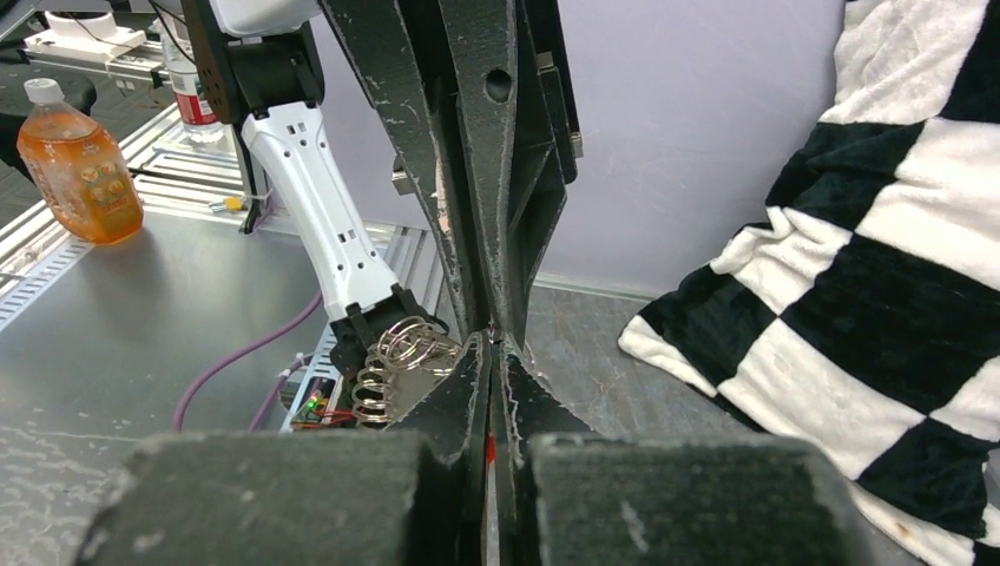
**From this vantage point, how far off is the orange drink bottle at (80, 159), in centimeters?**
Roughly 59.8cm from the viewpoint.

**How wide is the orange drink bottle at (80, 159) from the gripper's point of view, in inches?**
I'd put it at 4.1in.

